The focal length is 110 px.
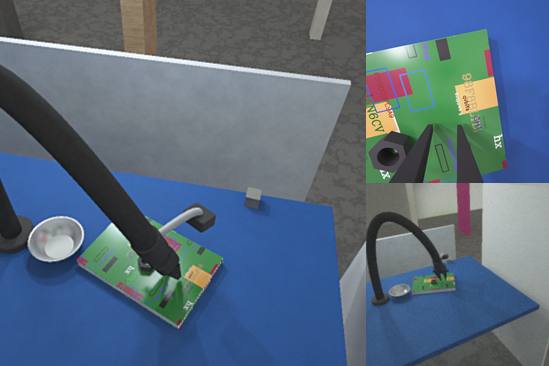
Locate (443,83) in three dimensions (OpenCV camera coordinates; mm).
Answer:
(-14, -8, 116)

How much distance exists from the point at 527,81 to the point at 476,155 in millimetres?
116

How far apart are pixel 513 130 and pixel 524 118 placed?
2.2 cm

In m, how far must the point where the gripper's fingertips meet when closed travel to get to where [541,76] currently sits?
0.14

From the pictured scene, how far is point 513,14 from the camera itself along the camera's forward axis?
0.13m

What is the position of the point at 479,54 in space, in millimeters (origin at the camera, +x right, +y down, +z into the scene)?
(23, -38, 114)

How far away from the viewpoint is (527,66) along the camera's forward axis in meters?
0.14

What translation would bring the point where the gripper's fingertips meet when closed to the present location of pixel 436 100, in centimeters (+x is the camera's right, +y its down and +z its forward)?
(-0.9, -2.9, 0.0)

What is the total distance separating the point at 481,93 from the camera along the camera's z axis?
12.2 centimetres

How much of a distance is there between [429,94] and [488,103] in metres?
0.07

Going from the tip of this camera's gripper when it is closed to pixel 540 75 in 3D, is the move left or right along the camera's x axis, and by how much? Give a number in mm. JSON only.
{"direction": "right", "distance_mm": 124}

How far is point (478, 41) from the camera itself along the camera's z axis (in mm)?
112

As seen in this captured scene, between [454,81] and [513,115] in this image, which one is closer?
[454,81]

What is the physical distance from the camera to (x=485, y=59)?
11.6cm

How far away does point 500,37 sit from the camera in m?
0.13

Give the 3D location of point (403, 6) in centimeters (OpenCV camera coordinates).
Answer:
(-5.7, -9.0, 11.7)

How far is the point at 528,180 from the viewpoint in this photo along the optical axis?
0.587 ft

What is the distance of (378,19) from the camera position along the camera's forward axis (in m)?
0.12

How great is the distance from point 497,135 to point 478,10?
0.15 meters

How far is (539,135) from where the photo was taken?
165 mm

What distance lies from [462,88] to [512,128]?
0.10 m

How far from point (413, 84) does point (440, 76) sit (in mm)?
28

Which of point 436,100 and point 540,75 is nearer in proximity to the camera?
point 436,100
